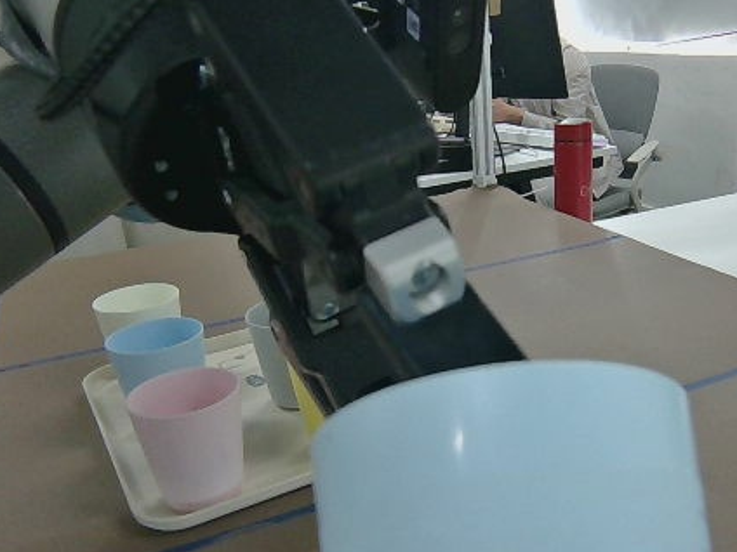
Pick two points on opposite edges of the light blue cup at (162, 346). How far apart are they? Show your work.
True size ~ 7.4 cm
Endpoints: (114, 365), (202, 332)
Size in the image = sqrt((202 - 114)**2 + (365 - 332)**2) = 94 px
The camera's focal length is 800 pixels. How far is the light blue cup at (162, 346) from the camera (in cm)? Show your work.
Distance = focal length * true size / size in the image = 800 * 7.4 / 94 = 63.0 cm
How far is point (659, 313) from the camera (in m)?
0.860
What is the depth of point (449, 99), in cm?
29.1
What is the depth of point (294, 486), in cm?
58.3
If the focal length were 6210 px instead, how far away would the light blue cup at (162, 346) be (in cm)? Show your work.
Distance = focal length * true size / size in the image = 6210 * 7.4 / 94 = 488.9 cm
